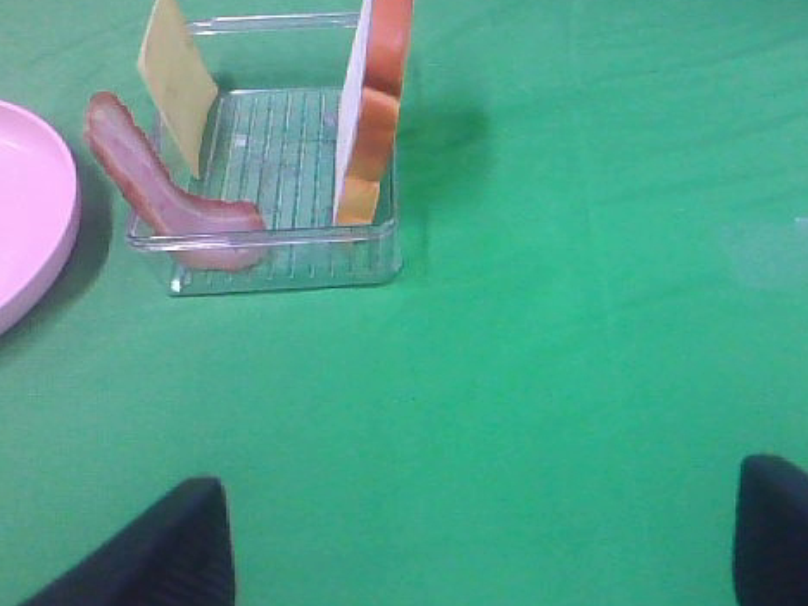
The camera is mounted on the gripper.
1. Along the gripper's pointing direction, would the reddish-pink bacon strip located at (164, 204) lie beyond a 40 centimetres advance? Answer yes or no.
no
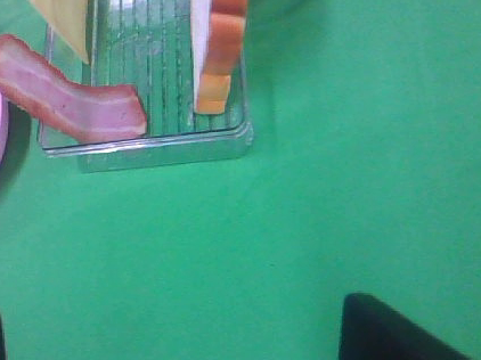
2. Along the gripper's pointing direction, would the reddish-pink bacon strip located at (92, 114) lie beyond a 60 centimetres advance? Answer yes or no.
no
